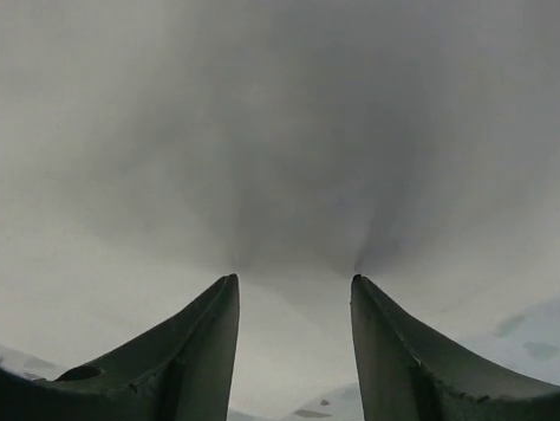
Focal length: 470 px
> How far back from the lens is the surface at [189, 147]? In cm, please. Roughly is fine. Just the number.
12
> How far back from the lens is the cloth @ [265, 88]? In cm, please. Roughly is fine. Just the number.
10
> How far back from the lens is the surface at [403, 77]? In cm, please. Roughly is fine. Just the number.
10
> How far back from the lens is the surface at [82, 135]? In cm, please. Roughly is fine. Just the number.
12
